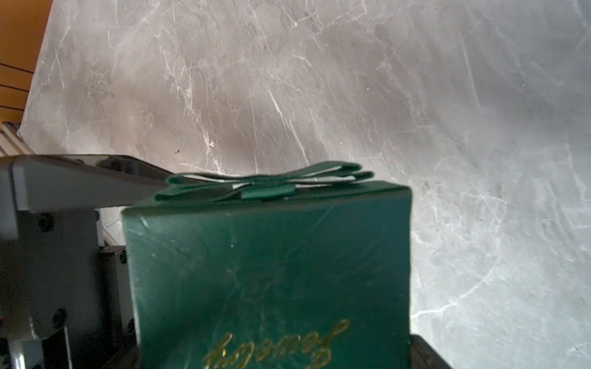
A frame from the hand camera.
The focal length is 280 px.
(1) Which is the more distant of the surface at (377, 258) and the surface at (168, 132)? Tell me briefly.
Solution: The surface at (168, 132) is further away.
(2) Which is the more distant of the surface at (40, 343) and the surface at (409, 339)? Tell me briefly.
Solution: The surface at (40, 343) is further away.
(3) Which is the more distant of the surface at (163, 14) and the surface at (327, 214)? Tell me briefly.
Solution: The surface at (163, 14) is further away.
